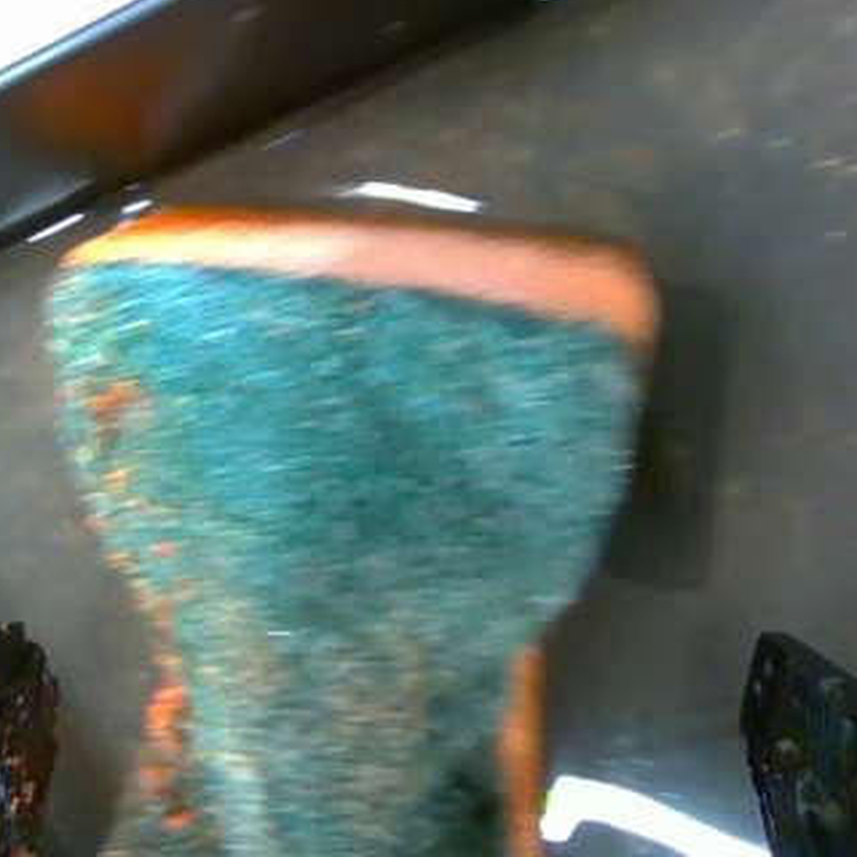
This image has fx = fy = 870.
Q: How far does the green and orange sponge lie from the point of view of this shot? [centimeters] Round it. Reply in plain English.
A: From the viewpoint of this photo, the green and orange sponge is 8 centimetres away.
